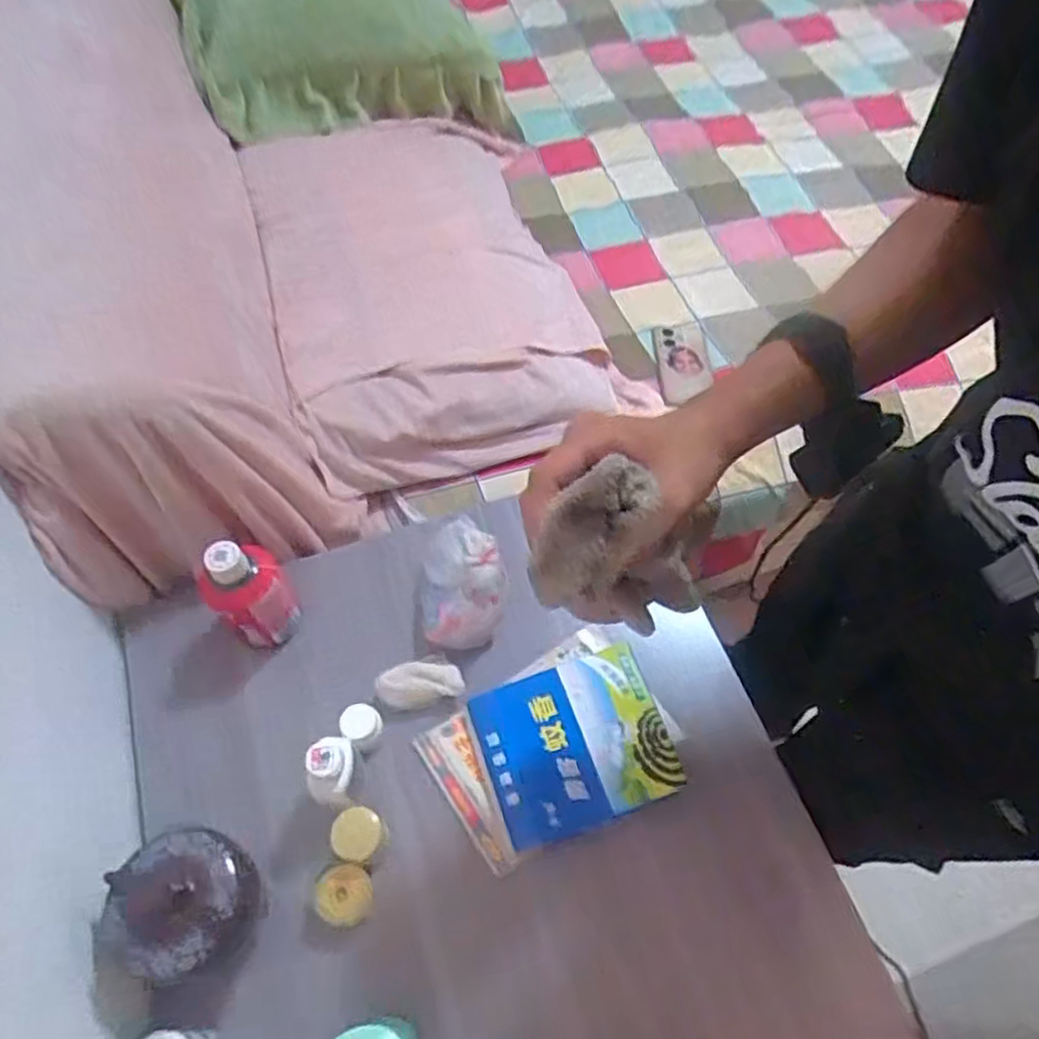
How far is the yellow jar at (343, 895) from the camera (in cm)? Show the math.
Edge pixels: (343, 863), (343, 928)
Actual size ≈ 5.2 cm
Size in the image = 928 - 863 = 65 px
Focal length ≈ 750 px
Depth = focal length × actual size / size in the image = 750 × 5.2 / 65 = 60.0 cm
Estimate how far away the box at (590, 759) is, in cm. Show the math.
Edge pixels: (489, 780), (663, 712)
Actual size ≈ 16.2 cm
Size in the image = √((663 - 489)² + (780 - 712)²) = 187 px
Depth = focal length × actual size / size in the image = 750 × 16.2 / 187 = 65.0 cm
